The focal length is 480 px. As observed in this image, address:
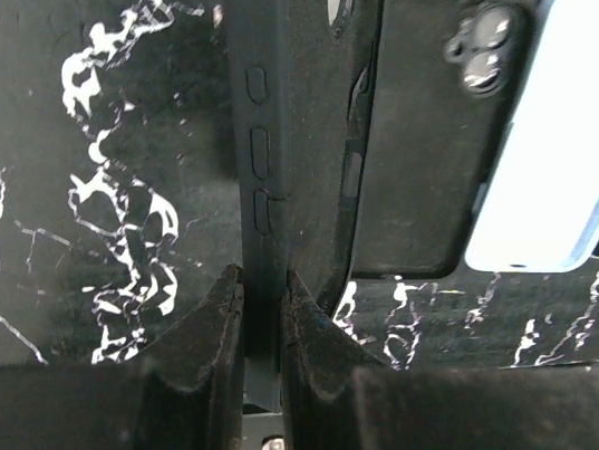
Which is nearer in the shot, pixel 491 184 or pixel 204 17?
pixel 204 17

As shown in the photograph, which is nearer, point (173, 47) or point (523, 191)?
point (173, 47)

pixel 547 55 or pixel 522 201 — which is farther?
pixel 522 201

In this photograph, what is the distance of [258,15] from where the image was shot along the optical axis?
8.3cm

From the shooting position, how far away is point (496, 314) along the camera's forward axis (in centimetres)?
31.8

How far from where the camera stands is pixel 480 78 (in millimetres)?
230

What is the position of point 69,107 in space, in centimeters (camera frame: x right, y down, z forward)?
(-10.3, -5.3, 20.9)

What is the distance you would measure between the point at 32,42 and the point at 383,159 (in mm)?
167

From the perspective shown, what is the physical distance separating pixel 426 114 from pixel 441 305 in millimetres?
128

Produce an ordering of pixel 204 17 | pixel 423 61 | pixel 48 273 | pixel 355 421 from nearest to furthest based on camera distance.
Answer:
pixel 355 421 → pixel 204 17 → pixel 423 61 → pixel 48 273

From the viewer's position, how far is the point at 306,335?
90 mm

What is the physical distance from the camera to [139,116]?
0.216 metres

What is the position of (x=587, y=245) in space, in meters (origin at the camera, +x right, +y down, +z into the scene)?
(0.165, 0.011, 0.287)

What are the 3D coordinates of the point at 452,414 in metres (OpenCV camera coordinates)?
(0.010, 0.013, 0.033)

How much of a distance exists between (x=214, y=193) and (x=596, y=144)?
198mm

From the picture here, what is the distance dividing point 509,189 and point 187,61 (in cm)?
17.6

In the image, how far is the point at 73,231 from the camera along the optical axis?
24.2 cm

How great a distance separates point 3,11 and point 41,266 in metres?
0.127

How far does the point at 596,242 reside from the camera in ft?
0.958

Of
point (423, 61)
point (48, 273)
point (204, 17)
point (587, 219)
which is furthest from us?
point (587, 219)

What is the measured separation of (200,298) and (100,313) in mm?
58

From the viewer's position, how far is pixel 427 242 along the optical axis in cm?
27.6

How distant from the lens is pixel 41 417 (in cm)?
3.1
